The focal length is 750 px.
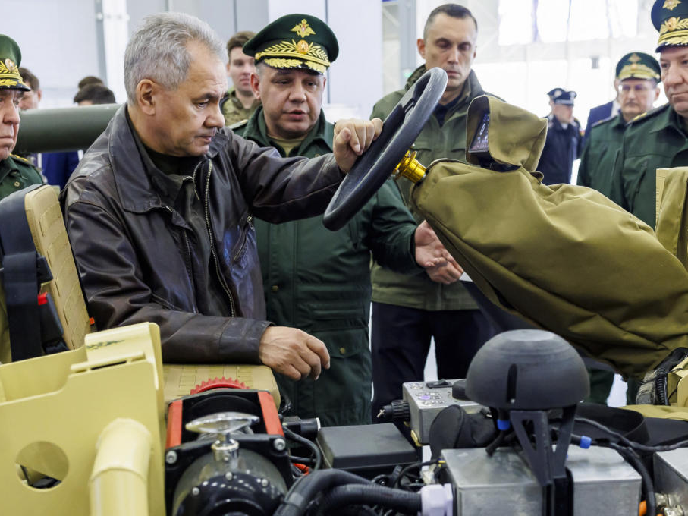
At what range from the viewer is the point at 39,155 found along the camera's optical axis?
4663 mm

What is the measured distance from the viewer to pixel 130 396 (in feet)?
2.75

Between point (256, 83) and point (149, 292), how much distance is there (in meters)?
1.29

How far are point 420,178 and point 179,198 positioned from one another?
22.3 inches

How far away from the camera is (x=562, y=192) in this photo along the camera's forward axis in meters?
1.31

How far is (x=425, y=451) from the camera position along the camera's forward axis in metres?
2.02

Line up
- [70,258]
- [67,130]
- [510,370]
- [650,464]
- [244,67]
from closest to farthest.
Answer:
[510,370] < [650,464] < [70,258] < [67,130] < [244,67]

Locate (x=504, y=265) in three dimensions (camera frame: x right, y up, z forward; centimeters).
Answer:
(27, -1, 126)

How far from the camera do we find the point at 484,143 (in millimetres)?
1289

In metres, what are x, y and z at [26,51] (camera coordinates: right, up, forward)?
(-2.77, 1.80, 6.52)

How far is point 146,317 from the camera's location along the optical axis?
138 cm

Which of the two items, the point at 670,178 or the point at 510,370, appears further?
the point at 670,178

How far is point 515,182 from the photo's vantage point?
1265mm

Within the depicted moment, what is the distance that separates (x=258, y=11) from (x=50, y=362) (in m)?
5.32

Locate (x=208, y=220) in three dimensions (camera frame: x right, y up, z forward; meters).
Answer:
(-0.29, 0.08, 1.60)

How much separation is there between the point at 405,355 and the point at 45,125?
1.38 meters

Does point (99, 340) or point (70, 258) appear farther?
point (70, 258)

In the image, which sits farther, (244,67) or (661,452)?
(244,67)

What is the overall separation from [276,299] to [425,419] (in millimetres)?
1110

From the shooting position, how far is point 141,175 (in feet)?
5.08

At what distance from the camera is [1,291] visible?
3.89 ft

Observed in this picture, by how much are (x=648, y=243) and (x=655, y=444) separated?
371 millimetres

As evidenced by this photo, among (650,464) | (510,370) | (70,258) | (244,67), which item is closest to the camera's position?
(510,370)
